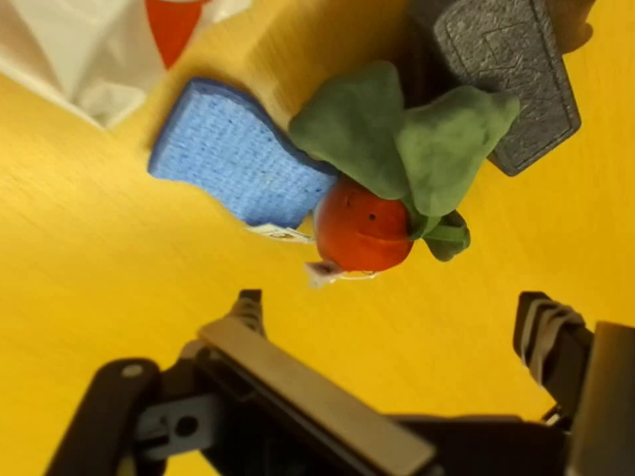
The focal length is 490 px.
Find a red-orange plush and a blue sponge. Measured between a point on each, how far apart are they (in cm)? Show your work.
Red-orange plush: at (364, 231), depth ≈ 29.6 cm
Blue sponge: at (245, 155), depth ≈ 30.4 cm
Gap in the image plane ≈ 8.7 cm
Depth gap = 30.4 - 29.6 = 0.8 cm
Straight-line distance = √(gap in the image plane² + depth gap²) = √(8.7² + 0.8²) = 8.7 cm
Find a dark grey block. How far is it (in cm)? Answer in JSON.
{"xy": [512, 73], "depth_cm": 24.4}
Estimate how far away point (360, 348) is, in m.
0.489
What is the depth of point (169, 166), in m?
0.295
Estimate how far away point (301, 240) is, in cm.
37.1
